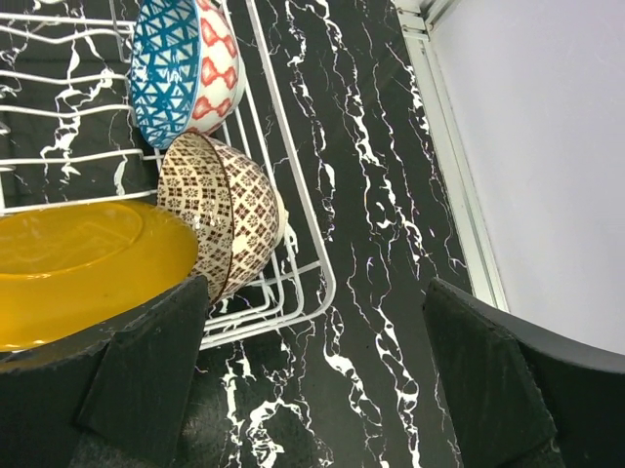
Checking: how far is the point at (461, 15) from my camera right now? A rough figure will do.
524 millimetres

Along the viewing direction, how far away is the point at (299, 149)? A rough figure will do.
396 millimetres

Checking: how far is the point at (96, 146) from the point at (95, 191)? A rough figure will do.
41 millimetres

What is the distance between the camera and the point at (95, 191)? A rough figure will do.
311 millimetres

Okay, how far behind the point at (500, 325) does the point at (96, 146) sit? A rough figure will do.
226 millimetres

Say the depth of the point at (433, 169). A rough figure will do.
458 millimetres

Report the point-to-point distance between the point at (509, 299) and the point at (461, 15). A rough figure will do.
393 millimetres

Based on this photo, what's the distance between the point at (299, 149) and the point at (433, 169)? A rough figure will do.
170 millimetres

